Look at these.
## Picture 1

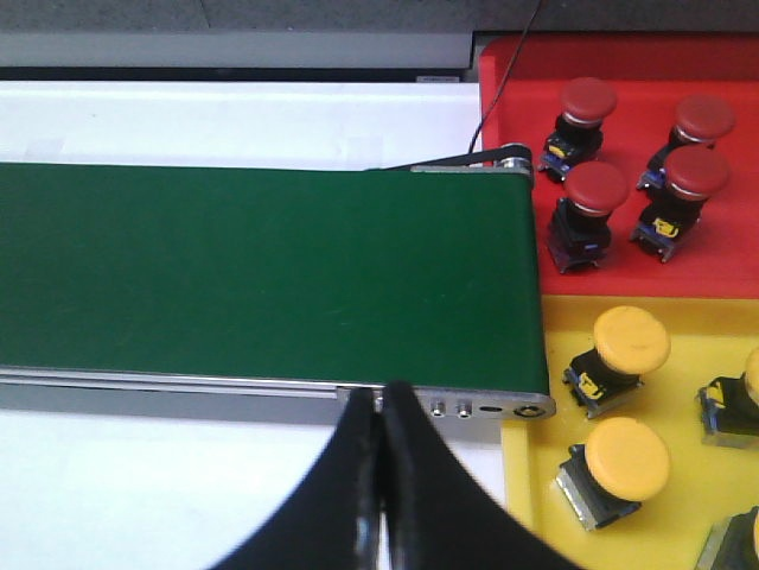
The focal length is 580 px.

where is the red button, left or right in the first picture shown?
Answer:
right
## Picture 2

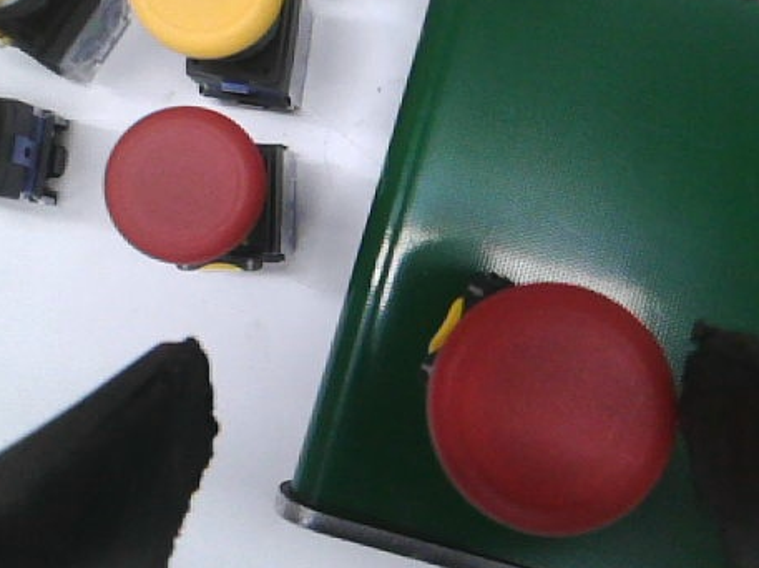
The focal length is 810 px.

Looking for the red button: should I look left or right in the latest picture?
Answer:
right
